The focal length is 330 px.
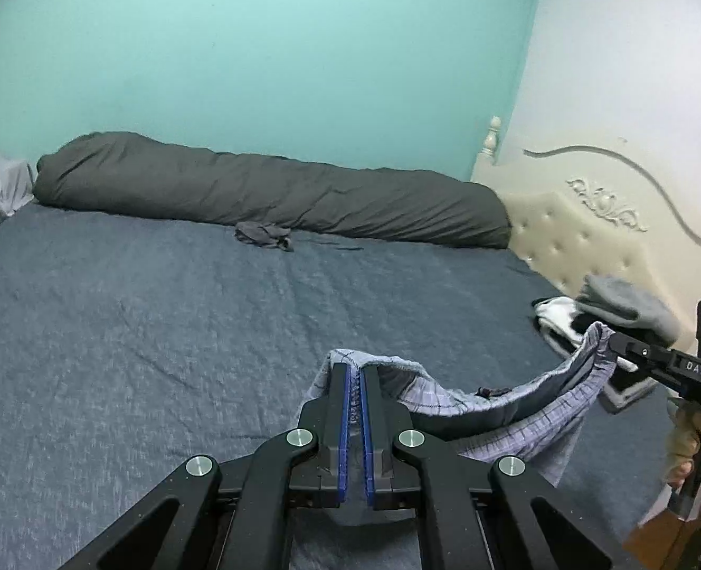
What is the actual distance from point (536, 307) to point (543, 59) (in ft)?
3.997

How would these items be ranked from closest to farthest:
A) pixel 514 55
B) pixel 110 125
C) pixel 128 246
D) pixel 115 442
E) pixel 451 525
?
pixel 451 525
pixel 115 442
pixel 128 246
pixel 110 125
pixel 514 55

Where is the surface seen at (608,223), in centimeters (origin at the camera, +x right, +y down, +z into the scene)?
(86.3, -20.6, 81.8)

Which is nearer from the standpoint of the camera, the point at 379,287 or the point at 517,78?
the point at 379,287

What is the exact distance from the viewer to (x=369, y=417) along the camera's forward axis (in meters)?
0.085

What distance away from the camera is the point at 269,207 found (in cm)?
92.3

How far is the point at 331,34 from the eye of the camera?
95.1cm

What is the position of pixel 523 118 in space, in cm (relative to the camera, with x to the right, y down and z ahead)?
(82.5, -79.5, 124.6)

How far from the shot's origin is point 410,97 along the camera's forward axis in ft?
3.864

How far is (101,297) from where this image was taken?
49.3 centimetres

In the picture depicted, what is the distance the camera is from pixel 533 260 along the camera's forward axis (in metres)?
1.134

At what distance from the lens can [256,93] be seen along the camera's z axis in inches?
39.68

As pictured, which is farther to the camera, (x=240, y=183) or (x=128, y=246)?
(x=240, y=183)

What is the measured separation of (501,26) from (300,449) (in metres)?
1.745

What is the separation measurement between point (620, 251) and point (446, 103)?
0.936 m

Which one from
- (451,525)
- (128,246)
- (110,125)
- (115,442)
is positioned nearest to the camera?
(451,525)

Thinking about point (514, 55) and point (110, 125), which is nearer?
point (110, 125)

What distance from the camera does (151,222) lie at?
0.785 metres

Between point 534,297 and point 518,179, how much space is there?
54.9cm

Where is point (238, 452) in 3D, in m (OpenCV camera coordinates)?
(-0.143, 0.215, 0.360)

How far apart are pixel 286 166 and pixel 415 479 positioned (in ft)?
3.525

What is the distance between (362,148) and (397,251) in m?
0.505

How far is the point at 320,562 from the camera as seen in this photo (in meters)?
0.259
